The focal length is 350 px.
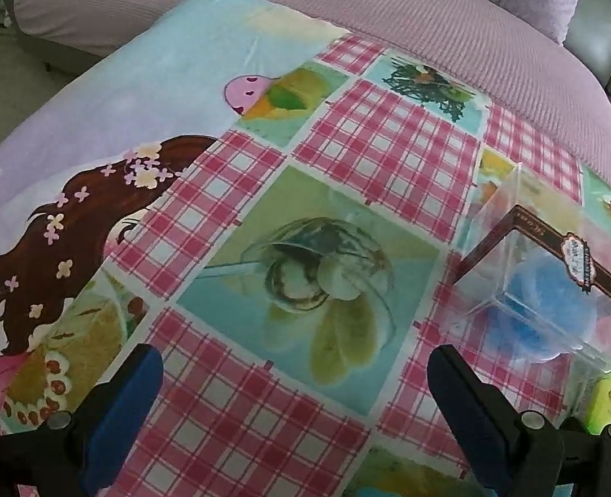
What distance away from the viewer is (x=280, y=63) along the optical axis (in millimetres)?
278

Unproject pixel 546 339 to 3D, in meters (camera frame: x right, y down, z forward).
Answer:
(0.126, 0.046, 0.143)

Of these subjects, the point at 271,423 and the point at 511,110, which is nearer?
the point at 271,423

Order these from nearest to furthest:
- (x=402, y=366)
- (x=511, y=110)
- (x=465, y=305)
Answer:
(x=402, y=366) → (x=465, y=305) → (x=511, y=110)

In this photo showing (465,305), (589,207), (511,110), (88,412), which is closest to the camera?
(88,412)

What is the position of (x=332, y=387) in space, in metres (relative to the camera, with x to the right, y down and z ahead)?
(0.014, 0.068, 0.161)

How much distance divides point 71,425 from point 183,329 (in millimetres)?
101

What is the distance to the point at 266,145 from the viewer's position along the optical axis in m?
0.230

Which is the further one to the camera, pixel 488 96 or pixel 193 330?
pixel 488 96

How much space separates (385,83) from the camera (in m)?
0.285

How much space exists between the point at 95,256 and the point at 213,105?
14.2cm

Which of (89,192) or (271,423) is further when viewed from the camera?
(89,192)

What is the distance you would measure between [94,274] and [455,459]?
8.79 inches

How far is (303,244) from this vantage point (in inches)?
7.79

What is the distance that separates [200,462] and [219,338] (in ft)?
0.208

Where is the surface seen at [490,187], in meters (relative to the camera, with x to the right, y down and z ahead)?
(0.146, -0.048, 0.242)

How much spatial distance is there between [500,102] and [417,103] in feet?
0.442

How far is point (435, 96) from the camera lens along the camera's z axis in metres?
0.288

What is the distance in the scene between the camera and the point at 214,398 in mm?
151

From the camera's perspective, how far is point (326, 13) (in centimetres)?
37.0

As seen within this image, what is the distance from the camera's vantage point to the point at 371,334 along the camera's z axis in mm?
177

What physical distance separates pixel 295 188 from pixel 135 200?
0.331 ft

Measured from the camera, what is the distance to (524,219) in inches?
5.81
